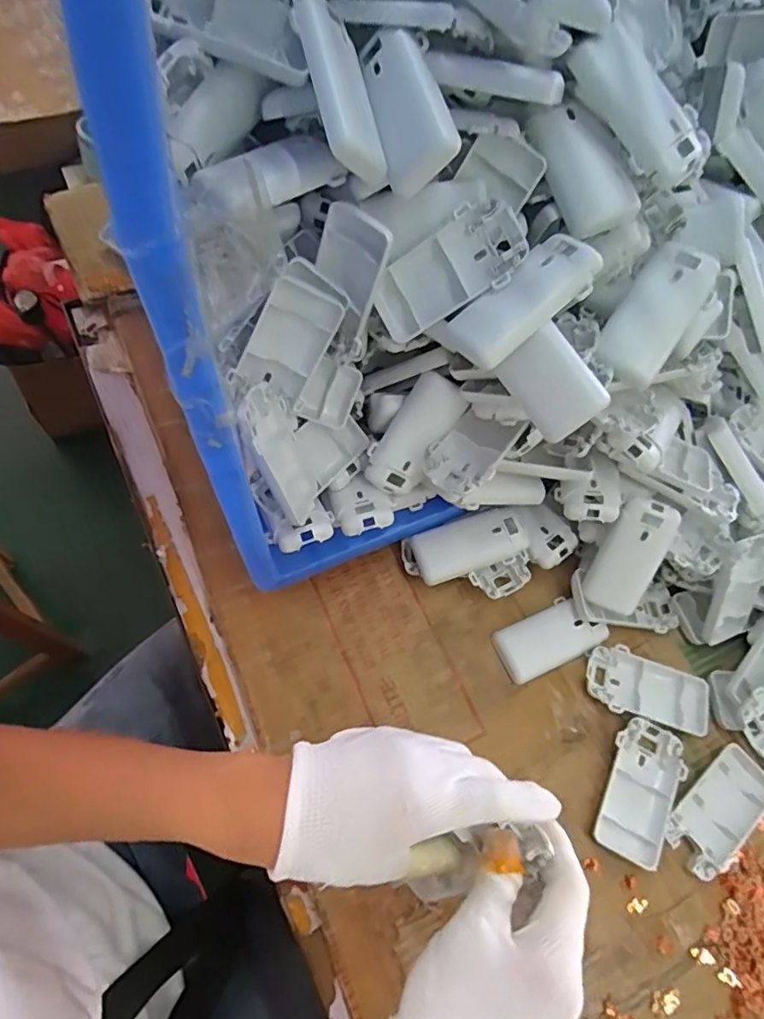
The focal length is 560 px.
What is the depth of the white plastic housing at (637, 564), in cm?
45.0
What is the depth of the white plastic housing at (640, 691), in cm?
45.3
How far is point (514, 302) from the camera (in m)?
0.325
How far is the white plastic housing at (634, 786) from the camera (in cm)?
42.0
